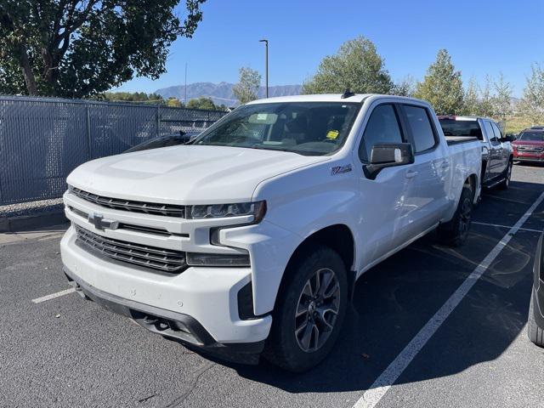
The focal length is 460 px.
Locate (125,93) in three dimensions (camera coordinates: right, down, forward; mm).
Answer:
(-23323, -17509, 73875)

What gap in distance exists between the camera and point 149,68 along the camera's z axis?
12.4 meters

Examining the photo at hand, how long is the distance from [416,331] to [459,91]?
42.8 meters

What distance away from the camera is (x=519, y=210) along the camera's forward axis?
976 centimetres

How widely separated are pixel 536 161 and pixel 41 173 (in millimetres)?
18975

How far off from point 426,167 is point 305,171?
7.39 feet

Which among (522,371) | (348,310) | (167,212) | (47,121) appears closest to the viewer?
(167,212)

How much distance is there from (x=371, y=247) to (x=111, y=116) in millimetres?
7822

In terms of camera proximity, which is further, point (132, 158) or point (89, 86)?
point (89, 86)

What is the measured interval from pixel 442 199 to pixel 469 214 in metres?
1.44

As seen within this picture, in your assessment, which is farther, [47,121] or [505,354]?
[47,121]

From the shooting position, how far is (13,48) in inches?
376

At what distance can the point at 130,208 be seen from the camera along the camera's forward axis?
2.84m

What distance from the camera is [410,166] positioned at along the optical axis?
4.40m

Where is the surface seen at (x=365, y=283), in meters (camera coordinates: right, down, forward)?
(1.01, 0.86, 5.02)

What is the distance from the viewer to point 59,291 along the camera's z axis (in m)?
4.66

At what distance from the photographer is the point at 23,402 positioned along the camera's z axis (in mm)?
2854

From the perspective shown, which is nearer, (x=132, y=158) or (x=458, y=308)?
(x=132, y=158)

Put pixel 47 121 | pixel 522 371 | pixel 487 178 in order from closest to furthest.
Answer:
pixel 522 371 < pixel 47 121 < pixel 487 178

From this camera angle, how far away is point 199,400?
114 inches

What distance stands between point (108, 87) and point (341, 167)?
1040cm

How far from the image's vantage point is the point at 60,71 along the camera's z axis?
36.7ft

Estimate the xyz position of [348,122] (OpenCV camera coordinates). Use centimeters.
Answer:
(64, -67, 384)
